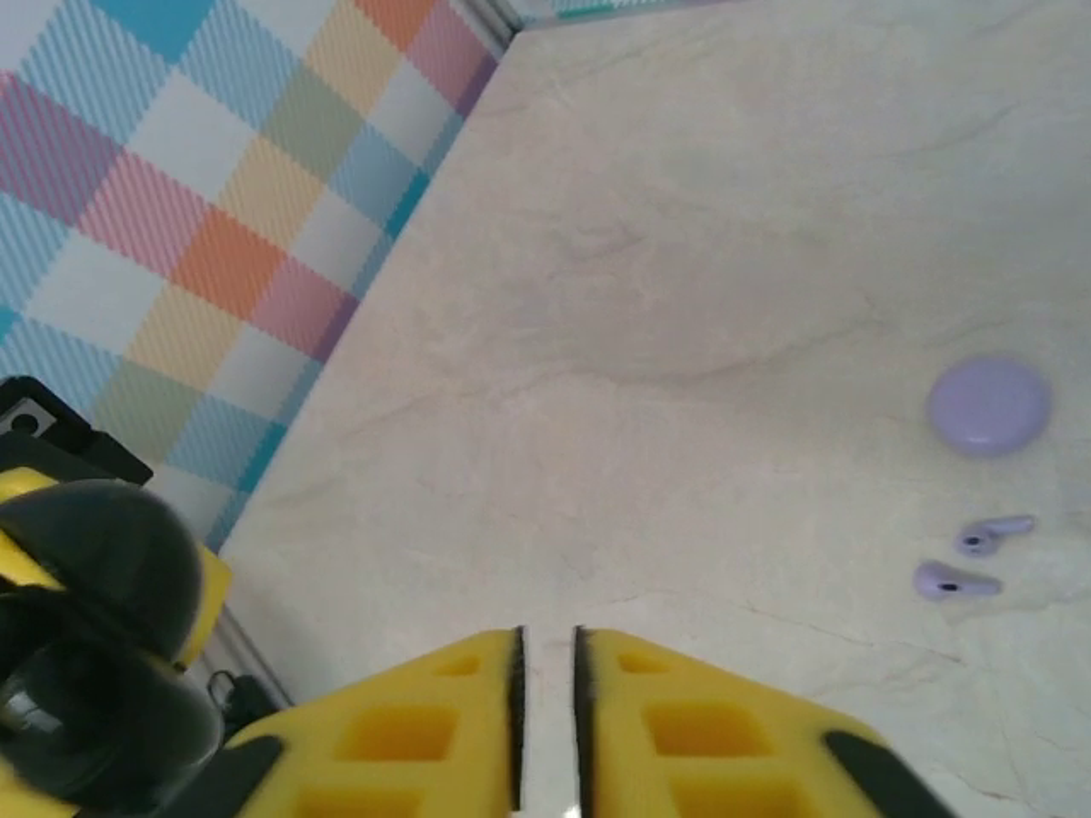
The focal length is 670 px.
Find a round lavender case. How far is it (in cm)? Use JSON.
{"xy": [991, 404], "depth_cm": 31.9}
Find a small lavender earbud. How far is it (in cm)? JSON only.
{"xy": [938, 580], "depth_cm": 31.5}
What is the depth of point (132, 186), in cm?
61.6
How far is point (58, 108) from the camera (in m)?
0.565
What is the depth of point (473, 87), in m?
0.830
